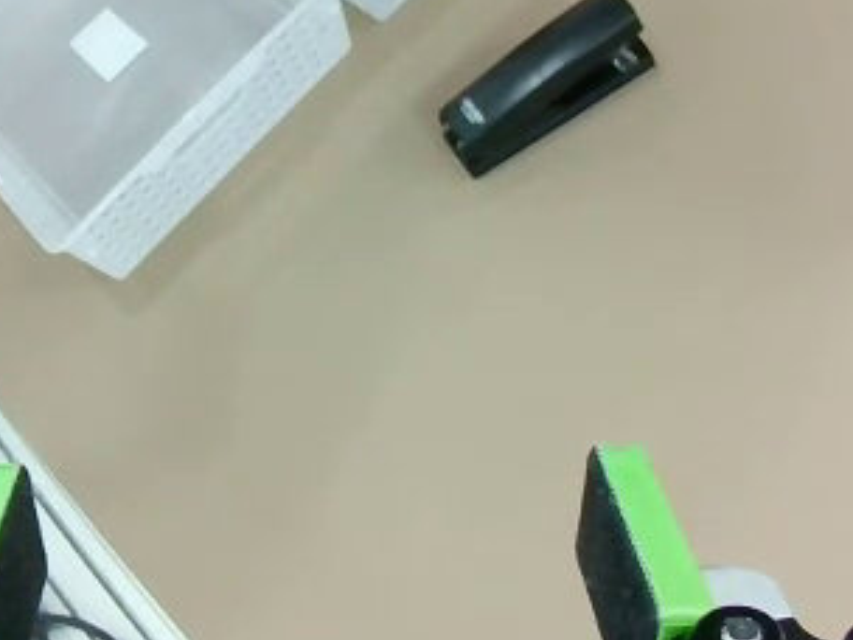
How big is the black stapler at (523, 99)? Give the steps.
Actual span: about 11.6 cm
Endpoints: (452, 150), (637, 18)
Span in pixels = sqrt((637 - 452)^2 + (150 - 18)^2) = 227 px
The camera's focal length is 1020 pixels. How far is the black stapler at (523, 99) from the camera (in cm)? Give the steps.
Distance from the camera = focal length * actual span / span in pixels = 1020 * 11.6 / 227 = 52.1 cm
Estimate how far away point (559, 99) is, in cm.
51.2
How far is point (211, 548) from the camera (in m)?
0.486
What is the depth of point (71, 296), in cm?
57.5
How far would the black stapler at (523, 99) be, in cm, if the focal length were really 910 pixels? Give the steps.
Distance from the camera = focal length * actual span / span in pixels = 910 * 11.6 / 227 = 46.5 cm
